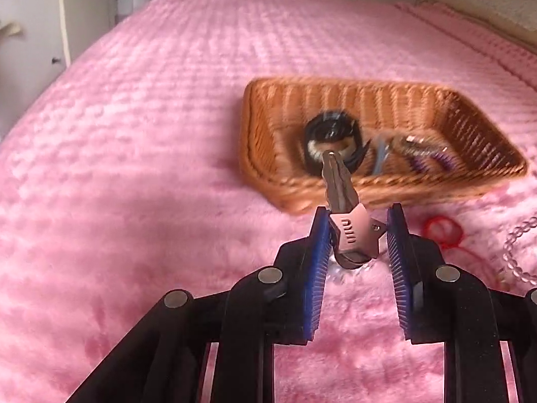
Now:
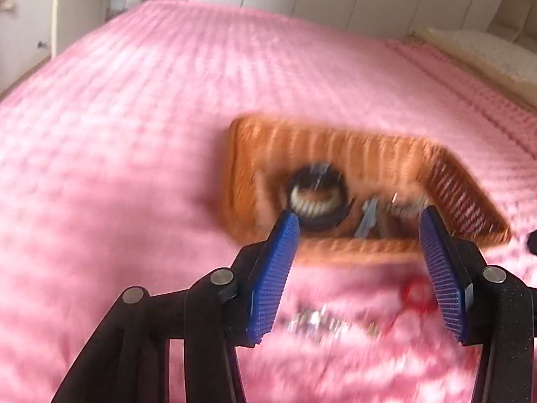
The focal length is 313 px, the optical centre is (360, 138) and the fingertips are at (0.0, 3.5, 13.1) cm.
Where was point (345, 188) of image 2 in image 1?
[359, 134]
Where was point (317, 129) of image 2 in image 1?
[329, 85]
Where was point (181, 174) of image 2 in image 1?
[204, 141]
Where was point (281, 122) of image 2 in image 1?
[294, 81]
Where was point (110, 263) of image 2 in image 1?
[142, 228]
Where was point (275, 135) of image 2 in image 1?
[290, 95]
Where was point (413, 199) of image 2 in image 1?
[429, 141]
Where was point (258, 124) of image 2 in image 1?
[273, 86]
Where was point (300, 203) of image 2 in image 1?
[318, 153]
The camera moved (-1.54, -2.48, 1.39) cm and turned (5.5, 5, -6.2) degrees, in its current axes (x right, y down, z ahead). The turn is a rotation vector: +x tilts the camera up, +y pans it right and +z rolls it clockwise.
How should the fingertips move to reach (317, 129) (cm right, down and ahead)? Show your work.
Match in image 1: (329, 85)
Lens distortion: too large to triangulate
Depth by eye ≈ 36.7 cm
Right of the camera = (x - centre x) * depth / focal length = (317 - 360) * 36.7 / 313 = -5.0 cm
Down from the camera = (y - centre y) * depth / focal length = (129 - 138) * 36.7 / 313 = -1.1 cm
From the fingertips = (right, down, depth) - fingertips = (-5.0, -1.1, 36.7) - (0.0, 3.5, 13.1) = (-5.0, -4.6, 23.6) cm
Is that point where the fingertips would close? no
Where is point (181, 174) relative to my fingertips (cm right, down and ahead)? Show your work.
Match in image 1: (204, 141)
Lens distortion: too large to triangulate
Depth by eye ≈ 29.1 cm
Right of the camera ≈ -19.0 cm
Down from the camera ≈ 3.8 cm
From the fingertips = (right, down, depth) - fingertips = (-19.0, 3.8, 29.1) - (0.0, 3.5, 13.1) = (-19.0, 0.3, 16.0) cm
Is that point where the fingertips would close? no
